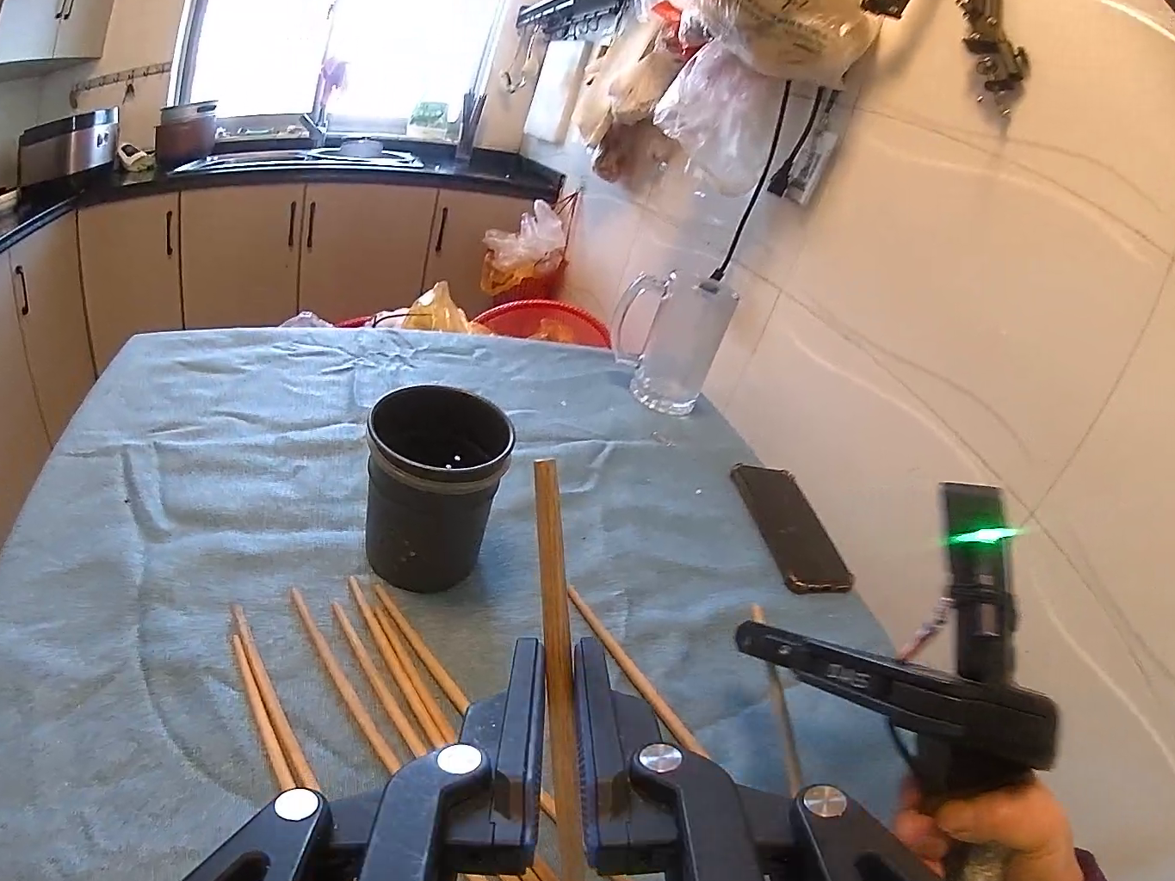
Which side of the blue cloth near x=207, y=477 would you tap to send it toward the middle of the picture, right or left?
A: left B: right

A

Does a leftward nudge carry the blue cloth near x=207, y=477 toward the centre or away from the centre of the image?
A: toward the centre B: away from the centre

B

